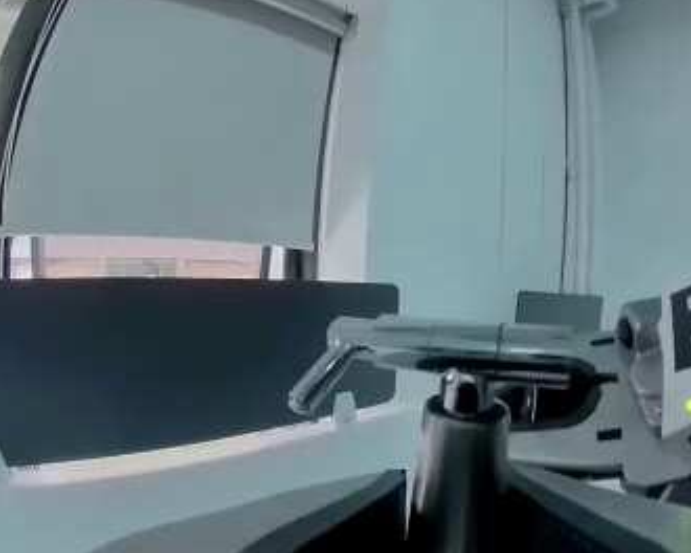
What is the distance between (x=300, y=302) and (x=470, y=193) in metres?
0.616

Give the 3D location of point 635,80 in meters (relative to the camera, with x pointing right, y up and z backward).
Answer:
(1.454, 1.183, -1.132)

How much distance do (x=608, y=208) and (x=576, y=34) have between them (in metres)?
1.004

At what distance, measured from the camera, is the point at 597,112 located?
1265 mm

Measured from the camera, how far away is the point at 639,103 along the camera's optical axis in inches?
44.06

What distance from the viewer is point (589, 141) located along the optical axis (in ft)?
3.954

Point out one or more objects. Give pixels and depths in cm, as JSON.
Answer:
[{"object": "lamp", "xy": [444, 520], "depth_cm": 7.3}]

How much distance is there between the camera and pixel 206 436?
45.7 cm

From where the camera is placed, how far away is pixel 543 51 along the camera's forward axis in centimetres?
114.0

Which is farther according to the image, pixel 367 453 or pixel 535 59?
pixel 535 59

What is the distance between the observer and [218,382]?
471mm

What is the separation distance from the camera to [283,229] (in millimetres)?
822

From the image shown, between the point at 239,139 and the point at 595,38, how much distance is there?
6.906ft

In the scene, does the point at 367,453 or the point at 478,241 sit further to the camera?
the point at 478,241

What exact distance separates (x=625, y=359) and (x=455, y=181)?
2.664 feet

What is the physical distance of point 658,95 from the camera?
1031 millimetres

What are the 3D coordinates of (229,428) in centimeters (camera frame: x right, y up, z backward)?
(-19.0, -22.5, -47.3)

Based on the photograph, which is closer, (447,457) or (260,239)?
(447,457)
